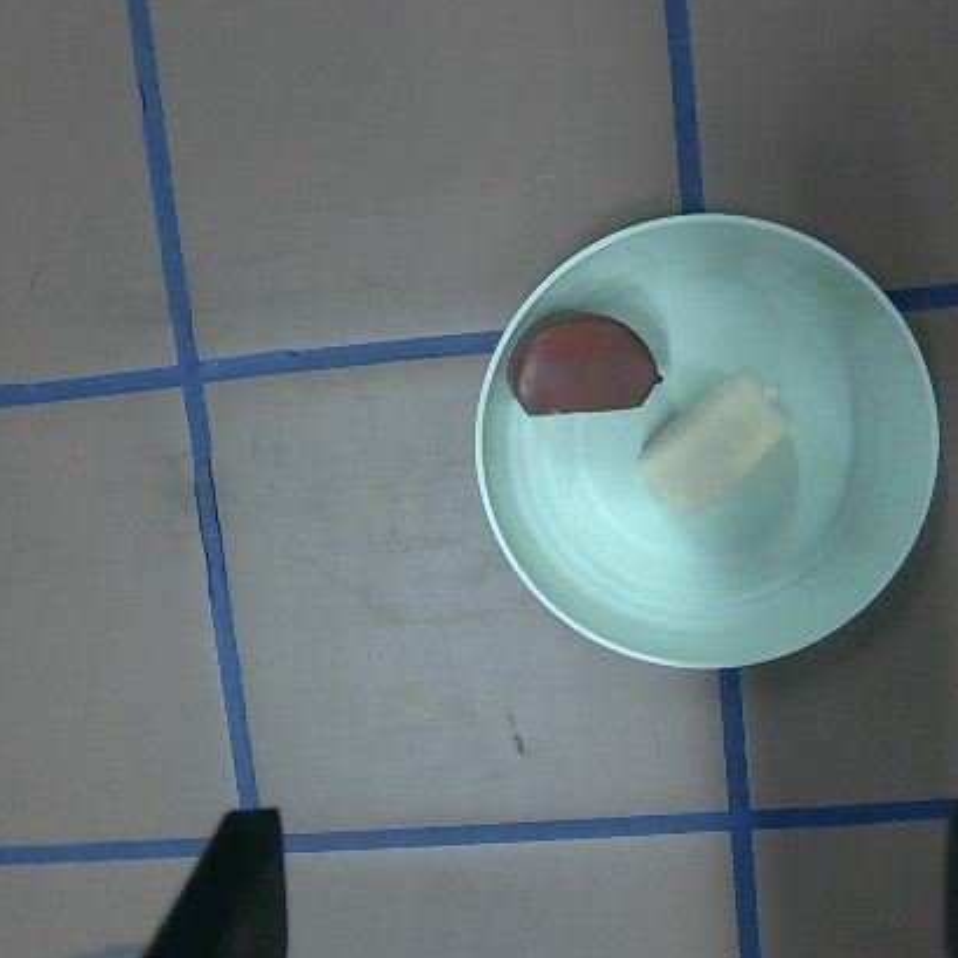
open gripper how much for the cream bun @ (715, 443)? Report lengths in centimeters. 3.9 cm
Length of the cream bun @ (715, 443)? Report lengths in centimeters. 6.8 cm
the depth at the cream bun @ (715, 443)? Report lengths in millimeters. 477 mm
